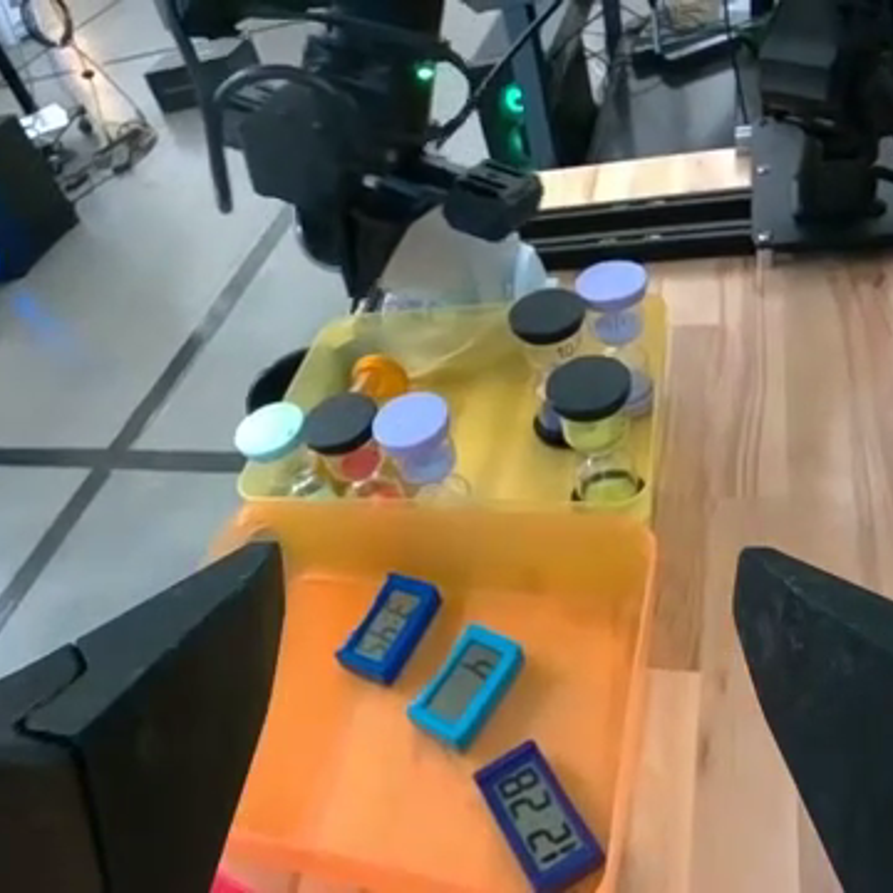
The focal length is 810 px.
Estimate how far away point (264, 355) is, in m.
2.350
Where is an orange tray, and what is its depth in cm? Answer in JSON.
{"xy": [360, 809], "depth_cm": 40.4}
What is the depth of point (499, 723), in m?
0.417
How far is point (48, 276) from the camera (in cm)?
319.0
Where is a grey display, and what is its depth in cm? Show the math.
Position in the image: (450, 703)
Edge pixels: (439, 716), (486, 649)
Size in pixels = √((486 - 439)² + (716 - 649)²) = 82 px
Actual size ≈ 4.3 cm
Distance = focal length × actual size / size in pixels = 810 × 4.3 / 82 = 42.5 cm
